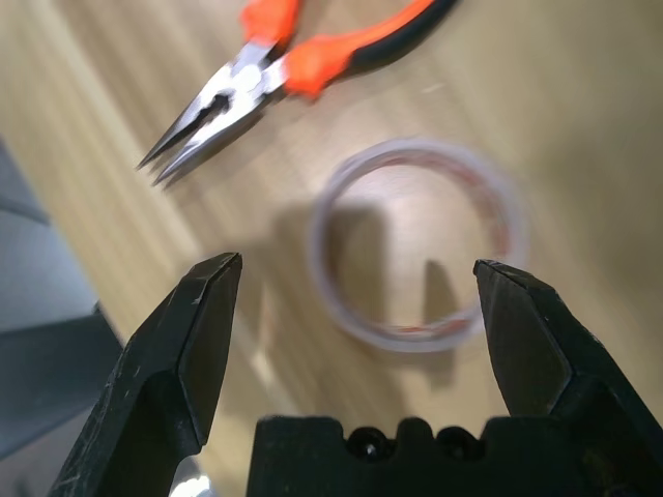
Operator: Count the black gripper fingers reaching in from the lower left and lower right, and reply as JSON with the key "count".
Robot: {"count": 2}
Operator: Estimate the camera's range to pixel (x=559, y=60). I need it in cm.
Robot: Approximately 18.1 centimeters.
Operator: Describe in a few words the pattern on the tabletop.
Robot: light wood grain
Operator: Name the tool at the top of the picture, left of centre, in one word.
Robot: Pliers
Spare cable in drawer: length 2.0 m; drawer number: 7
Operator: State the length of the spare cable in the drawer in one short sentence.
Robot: The spare cable is 2.0 m long.
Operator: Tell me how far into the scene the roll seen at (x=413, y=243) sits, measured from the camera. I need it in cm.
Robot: Approximately 18.5 centimeters.
